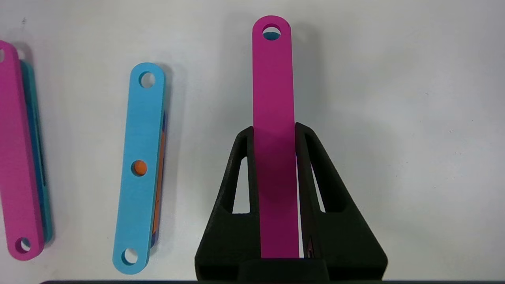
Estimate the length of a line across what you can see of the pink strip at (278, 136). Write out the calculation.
Actual span ≈ 2.0 cm
Edges: (253, 137), (294, 136)
Span in pixels = √((294 - 253)² + (137 - 136)²) = 41 px
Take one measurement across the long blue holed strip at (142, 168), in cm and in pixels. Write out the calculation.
Actual span ≈ 2.1 cm
Edges: (123, 166), (162, 170)
Span in pixels = √((162 - 123)² + (170 - 166)²) = 39 px
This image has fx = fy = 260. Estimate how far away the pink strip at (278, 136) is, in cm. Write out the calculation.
Distance = focal length · actual span / span in pixels = 260 · 2.0 / 41 = 12.7 cm
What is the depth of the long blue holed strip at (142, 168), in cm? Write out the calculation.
Distance = focal length · actual span / span in pixels = 260 · 2.1 / 39 = 14.0 cm
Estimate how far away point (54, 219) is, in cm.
15.9
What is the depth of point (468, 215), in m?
0.144
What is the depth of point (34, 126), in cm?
15.5
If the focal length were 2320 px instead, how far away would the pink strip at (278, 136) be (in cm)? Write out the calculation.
Distance = focal length · actual span / span in pixels = 2320 · 2.0 / 41 = 113.2 cm
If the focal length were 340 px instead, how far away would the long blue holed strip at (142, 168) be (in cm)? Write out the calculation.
Distance = focal length · actual span / span in pixels = 340 · 2.1 / 39 = 18.3 cm
